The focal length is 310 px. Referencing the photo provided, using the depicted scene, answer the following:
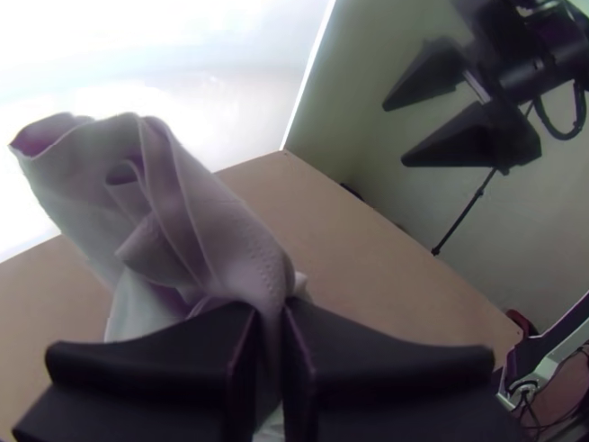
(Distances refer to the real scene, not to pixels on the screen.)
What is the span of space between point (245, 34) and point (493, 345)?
90.0 cm

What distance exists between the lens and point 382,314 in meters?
0.47

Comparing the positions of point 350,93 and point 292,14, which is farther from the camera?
point 350,93

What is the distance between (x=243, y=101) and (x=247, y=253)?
0.83 m

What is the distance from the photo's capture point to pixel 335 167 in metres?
1.73

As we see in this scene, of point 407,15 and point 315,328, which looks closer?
point 315,328

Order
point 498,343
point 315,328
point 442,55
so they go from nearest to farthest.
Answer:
point 315,328, point 442,55, point 498,343

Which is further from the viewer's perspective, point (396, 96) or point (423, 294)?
point (423, 294)

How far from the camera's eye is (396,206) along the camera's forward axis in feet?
6.45

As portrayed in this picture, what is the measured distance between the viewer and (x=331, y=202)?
26.07 inches

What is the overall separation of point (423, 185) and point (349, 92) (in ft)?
2.66

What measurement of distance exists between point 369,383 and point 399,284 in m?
0.54

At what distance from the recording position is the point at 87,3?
336 millimetres

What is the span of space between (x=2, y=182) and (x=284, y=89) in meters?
0.84

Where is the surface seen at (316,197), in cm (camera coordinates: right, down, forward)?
(4.6, -5.0, 65.8)

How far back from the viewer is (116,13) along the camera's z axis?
0.39 metres

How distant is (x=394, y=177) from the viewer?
1.90 m

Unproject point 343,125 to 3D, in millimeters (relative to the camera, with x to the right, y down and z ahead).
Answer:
(245, -470, 1477)

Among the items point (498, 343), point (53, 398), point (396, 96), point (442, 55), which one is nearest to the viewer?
point (53, 398)

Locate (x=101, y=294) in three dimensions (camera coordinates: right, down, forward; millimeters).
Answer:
(-248, 97, 336)

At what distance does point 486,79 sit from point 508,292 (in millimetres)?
2043

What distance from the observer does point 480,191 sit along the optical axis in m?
1.08

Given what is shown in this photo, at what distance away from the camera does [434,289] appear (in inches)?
22.16
